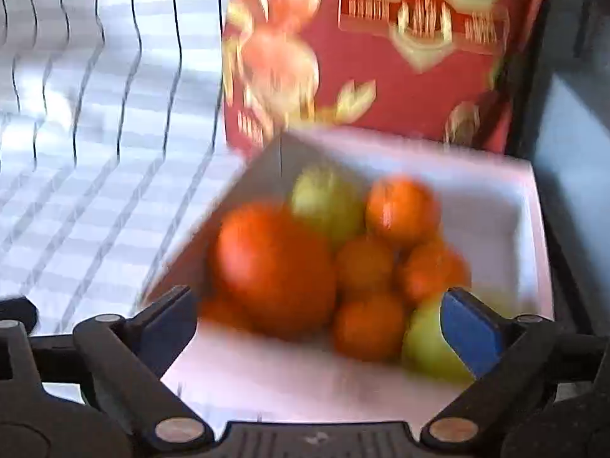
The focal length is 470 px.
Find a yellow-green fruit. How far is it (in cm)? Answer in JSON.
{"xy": [327, 200], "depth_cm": 29.1}
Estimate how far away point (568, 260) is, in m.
0.280
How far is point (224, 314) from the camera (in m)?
0.231
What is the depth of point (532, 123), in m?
0.357
